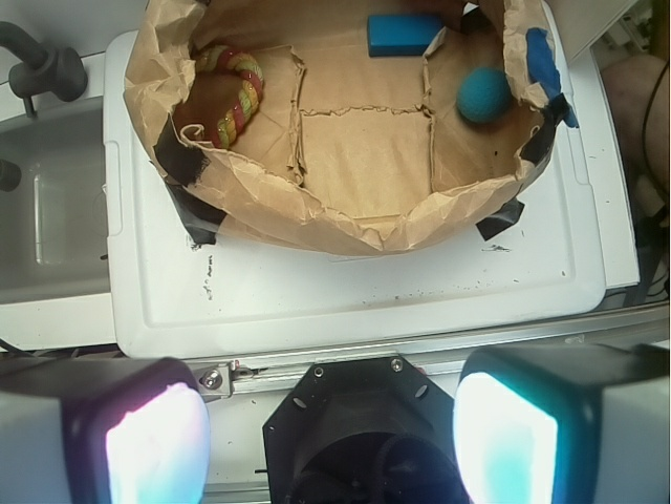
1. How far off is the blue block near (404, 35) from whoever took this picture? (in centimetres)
28 centimetres.
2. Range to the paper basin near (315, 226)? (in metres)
0.16 metres.
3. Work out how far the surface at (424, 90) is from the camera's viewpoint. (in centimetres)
28 centimetres.
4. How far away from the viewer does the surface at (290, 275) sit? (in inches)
11 inches.
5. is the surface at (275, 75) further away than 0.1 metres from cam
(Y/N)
Y.
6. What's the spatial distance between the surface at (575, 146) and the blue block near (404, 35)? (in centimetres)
18 centimetres.
